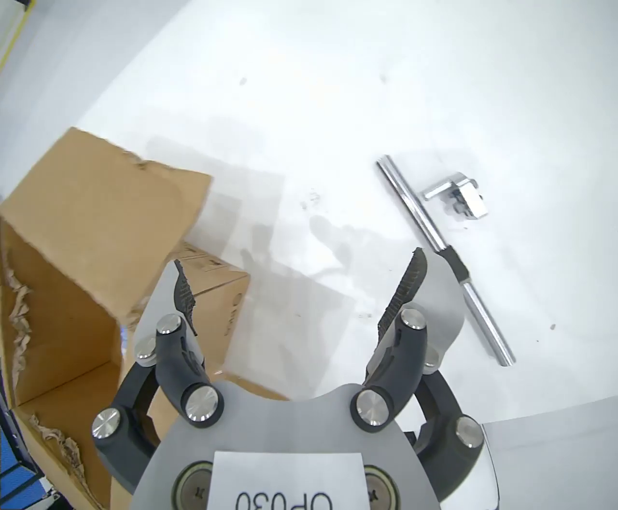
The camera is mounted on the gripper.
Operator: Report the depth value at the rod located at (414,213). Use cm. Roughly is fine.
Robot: Roughly 21 centimeters.
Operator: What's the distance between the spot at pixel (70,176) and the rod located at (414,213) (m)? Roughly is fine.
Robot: Roughly 0.33 meters.
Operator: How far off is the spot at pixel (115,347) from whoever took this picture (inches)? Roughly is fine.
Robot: Roughly 17 inches.
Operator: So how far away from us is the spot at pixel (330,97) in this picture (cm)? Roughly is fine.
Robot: Roughly 24 centimeters.
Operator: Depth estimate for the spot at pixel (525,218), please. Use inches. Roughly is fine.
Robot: Roughly 7 inches.
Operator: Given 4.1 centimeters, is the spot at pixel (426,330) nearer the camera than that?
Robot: No.
